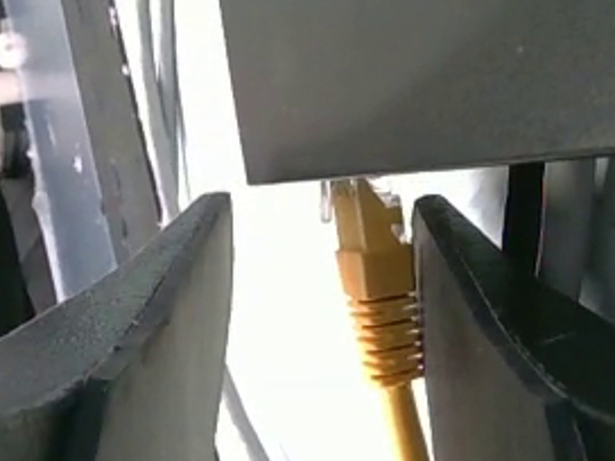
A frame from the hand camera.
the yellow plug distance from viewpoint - 14.0 cm
